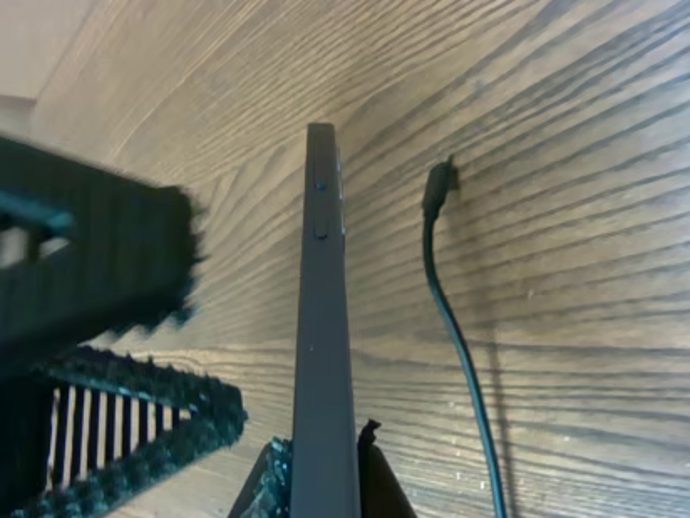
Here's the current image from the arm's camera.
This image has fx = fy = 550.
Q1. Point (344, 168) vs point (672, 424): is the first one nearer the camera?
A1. no

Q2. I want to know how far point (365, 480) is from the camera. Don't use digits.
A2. seven centimetres

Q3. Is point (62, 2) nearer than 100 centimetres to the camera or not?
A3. yes

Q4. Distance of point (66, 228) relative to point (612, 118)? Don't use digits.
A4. eighteen centimetres

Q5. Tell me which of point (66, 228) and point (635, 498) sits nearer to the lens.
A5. point (66, 228)

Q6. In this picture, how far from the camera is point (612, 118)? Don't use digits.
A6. nineteen centimetres

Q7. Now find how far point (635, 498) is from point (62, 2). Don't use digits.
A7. sixty-eight centimetres

